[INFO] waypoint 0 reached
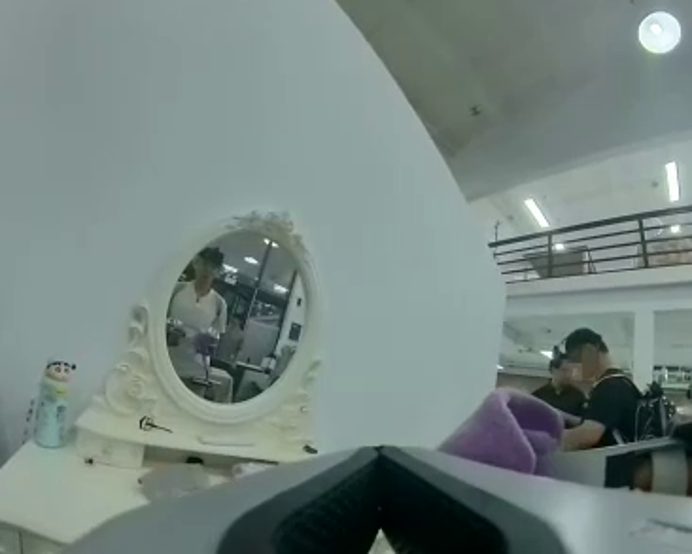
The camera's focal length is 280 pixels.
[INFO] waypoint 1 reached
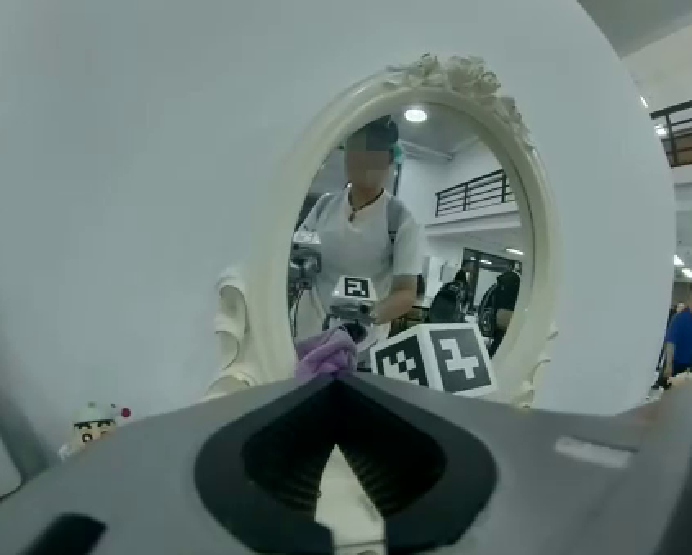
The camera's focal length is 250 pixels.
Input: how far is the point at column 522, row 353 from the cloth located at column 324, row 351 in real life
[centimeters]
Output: 39.8
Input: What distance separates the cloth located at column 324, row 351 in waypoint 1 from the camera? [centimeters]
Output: 33.1
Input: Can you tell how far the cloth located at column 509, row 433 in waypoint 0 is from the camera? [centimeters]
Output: 12.9
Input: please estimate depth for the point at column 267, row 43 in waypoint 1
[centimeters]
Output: 25.9
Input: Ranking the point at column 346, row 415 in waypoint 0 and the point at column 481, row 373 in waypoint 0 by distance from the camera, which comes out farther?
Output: point at column 481, row 373 in waypoint 0
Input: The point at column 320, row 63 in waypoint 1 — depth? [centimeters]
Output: 28.0
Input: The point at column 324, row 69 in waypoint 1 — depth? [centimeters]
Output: 28.3
